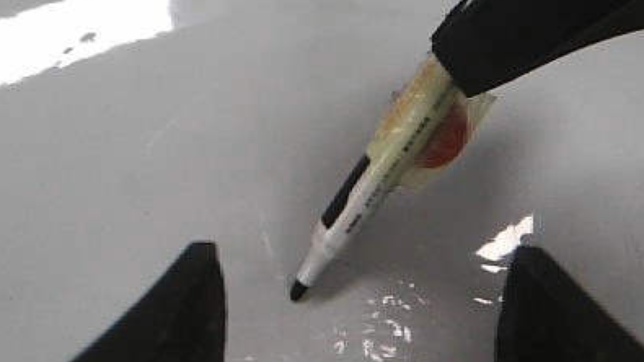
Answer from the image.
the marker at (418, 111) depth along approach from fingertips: 139 mm.
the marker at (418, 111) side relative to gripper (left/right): Right.
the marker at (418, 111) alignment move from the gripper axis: Right 20 mm; down 30 mm.
